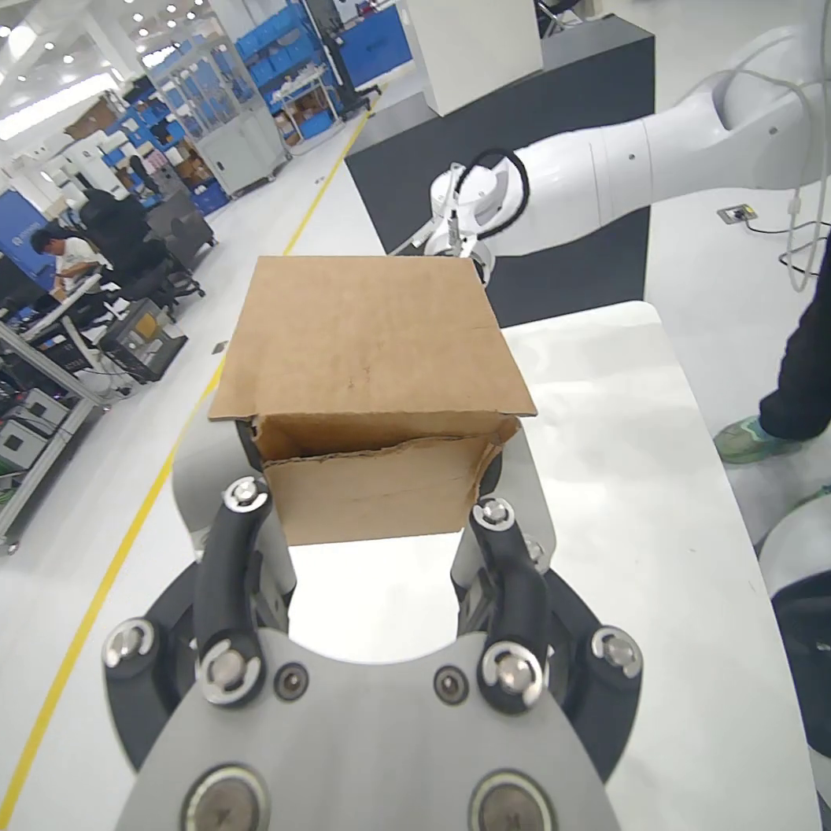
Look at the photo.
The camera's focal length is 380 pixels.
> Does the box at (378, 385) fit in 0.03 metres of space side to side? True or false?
False.
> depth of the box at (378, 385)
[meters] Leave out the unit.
0.098
